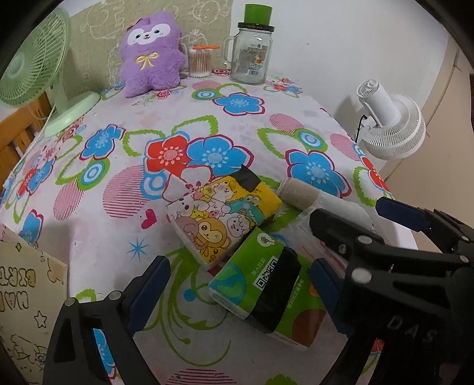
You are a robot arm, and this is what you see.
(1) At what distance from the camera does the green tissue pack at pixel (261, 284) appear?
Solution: 9.7 centimetres.
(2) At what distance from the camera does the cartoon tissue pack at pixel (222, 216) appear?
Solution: 11.9 centimetres.
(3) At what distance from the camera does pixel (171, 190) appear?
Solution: 15.6 centimetres.
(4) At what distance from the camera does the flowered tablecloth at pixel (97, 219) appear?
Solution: 13.2 centimetres.
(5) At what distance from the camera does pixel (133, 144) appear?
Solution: 18.8 centimetres.
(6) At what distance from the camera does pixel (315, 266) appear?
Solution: 9.6 centimetres.
